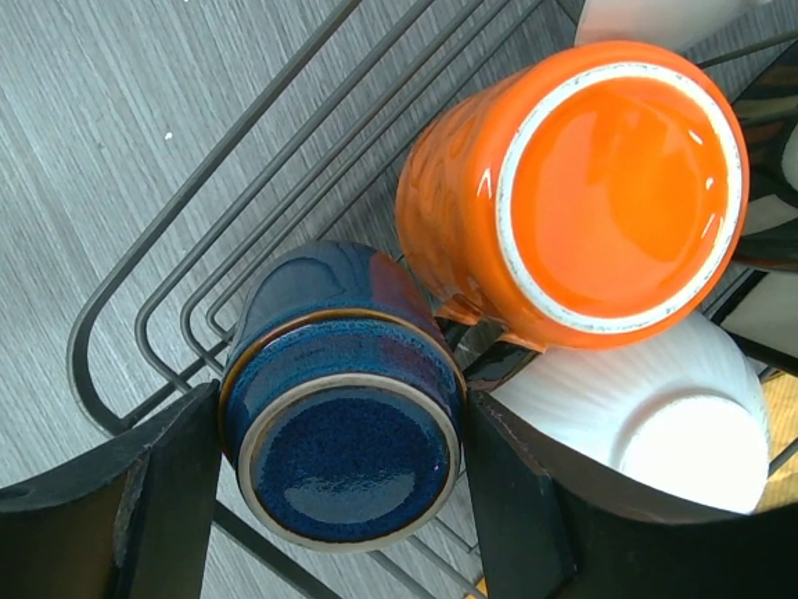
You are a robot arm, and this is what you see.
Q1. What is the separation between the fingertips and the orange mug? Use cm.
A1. 7.8 cm.

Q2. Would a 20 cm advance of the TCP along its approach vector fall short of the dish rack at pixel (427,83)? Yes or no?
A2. No.

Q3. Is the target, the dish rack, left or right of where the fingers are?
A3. Right.

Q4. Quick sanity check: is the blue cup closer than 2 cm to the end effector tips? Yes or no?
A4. No.

